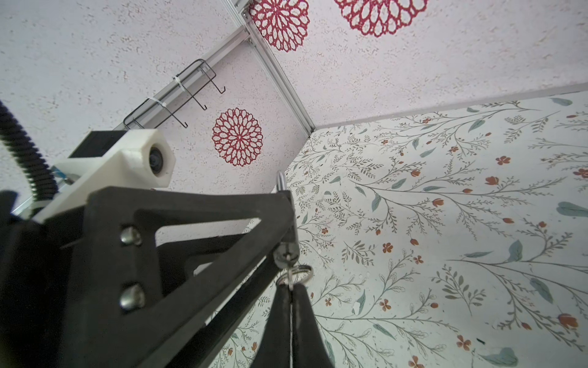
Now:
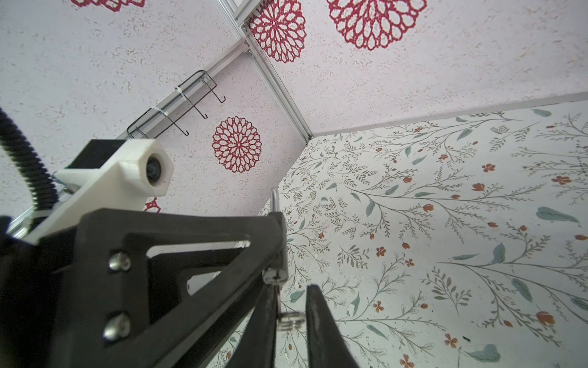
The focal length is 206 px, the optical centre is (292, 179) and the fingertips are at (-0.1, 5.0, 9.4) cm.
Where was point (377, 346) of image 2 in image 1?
[384, 347]
